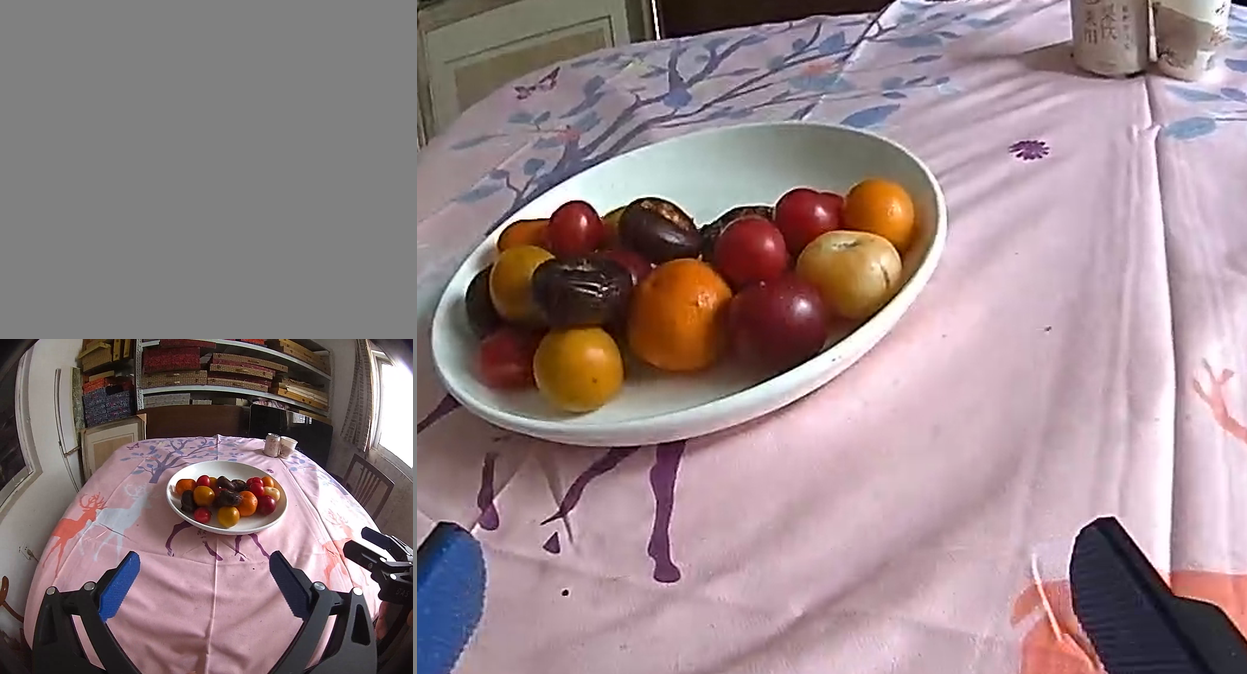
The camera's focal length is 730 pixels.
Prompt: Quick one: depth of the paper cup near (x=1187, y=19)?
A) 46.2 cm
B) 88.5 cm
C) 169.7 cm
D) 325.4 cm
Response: A) 46.2 cm

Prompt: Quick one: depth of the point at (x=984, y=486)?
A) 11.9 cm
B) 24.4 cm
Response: B) 24.4 cm

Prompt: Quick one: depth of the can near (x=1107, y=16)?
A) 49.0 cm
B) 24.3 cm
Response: A) 49.0 cm

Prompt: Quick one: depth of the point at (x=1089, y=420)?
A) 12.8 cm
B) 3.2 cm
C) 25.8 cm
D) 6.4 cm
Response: C) 25.8 cm

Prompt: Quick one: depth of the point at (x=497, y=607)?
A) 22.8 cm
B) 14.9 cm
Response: A) 22.8 cm

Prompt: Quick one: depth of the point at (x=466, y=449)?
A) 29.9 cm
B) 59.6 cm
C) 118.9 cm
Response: A) 29.9 cm

